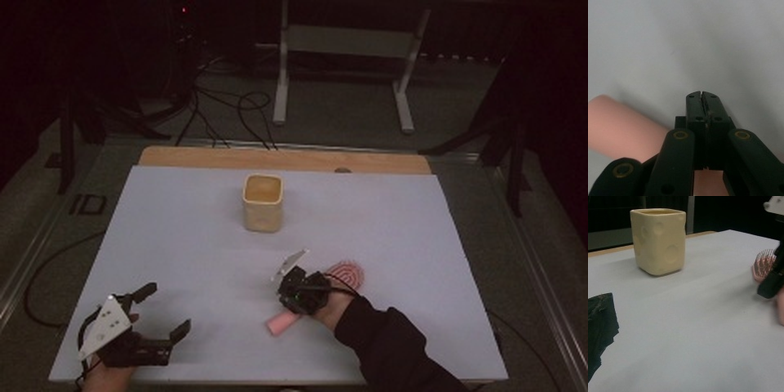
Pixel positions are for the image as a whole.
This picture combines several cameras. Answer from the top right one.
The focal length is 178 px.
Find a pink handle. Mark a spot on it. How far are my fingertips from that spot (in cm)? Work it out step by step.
Where the fingertips would meet: at (697, 111), depth ≈ 11.2 cm
Pink handle: at (614, 129), depth ≈ 9.9 cm
Ahead = object depth - fingertip depth = 9.9 - 11.2 = -1.3 cm
Right of the fingertips ≈ -4.7 cm
Down from the fingertips ≈ 0.9 cm
Distance = √(ahead² + right² + down²) = √((-1.3)² + (-4.7)² + 0.9²) = 5.0 cm
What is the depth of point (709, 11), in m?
0.127
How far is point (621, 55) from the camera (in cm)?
12.2
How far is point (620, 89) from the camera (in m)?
0.119
